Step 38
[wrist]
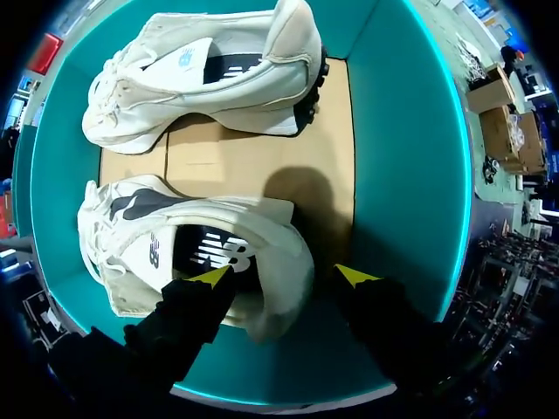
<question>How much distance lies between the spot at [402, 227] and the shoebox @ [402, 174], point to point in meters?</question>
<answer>0.03m</answer>
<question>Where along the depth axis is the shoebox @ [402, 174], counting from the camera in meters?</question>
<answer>0.10m</answer>
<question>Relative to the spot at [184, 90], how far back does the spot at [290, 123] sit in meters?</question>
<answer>0.07m</answer>
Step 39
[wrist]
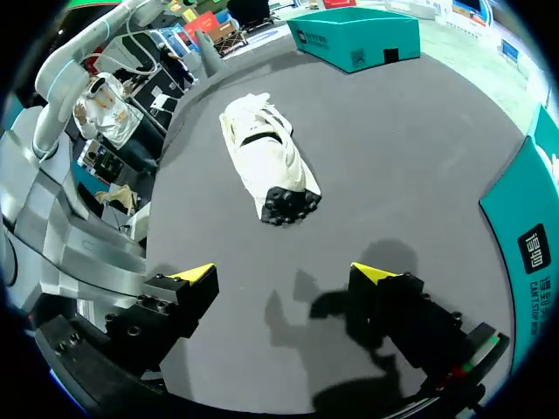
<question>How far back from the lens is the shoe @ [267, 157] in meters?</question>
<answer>0.19m</answer>
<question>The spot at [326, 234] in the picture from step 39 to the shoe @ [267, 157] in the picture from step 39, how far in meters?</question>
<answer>0.12m</answer>
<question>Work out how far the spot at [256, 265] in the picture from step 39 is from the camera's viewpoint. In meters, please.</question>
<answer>0.24m</answer>
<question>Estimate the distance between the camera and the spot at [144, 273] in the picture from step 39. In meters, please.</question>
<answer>0.52m</answer>
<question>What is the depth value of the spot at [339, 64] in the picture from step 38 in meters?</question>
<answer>0.18m</answer>
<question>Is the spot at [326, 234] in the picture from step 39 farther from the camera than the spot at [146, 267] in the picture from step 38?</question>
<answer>yes</answer>
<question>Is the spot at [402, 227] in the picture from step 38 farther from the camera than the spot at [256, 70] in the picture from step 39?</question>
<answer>no</answer>
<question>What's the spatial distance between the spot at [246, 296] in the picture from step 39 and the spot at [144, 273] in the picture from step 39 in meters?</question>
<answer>0.59m</answer>
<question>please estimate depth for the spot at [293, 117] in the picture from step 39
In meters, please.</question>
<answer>0.35m</answer>
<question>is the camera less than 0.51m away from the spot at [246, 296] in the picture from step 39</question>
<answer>yes</answer>
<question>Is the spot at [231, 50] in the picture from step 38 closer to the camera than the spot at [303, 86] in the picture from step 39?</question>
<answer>yes</answer>
